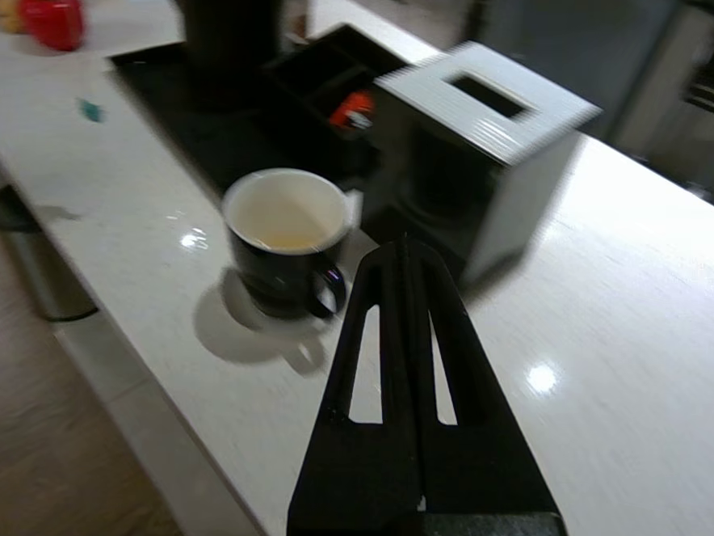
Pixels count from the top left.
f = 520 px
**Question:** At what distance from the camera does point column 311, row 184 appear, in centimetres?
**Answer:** About 40.7 centimetres

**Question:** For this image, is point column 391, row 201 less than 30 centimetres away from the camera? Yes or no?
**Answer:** No

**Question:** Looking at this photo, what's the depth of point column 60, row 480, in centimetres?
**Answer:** About 113.0 centimetres

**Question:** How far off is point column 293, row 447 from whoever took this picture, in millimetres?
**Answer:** About 363 millimetres

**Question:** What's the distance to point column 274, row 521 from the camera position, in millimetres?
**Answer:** About 329 millimetres

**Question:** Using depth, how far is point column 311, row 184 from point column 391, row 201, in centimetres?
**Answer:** About 8.5 centimetres

